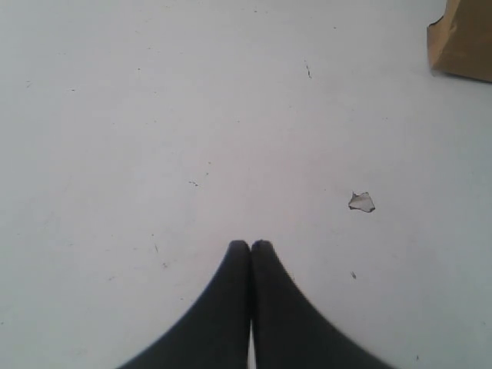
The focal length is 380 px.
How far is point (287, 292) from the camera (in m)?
0.085
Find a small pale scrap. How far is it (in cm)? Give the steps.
Pixel: (361, 201)
Opposite edges: (349, 202), (373, 202)
Size in pixels = 373 − 349 = 24 px
Actual size ≈ 1.9 cm
Depth = focal length × actual size ÷ size in pixels = 380 × 1.9 ÷ 24 = 30.1 cm
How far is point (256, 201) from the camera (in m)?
0.313
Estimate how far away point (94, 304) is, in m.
0.246
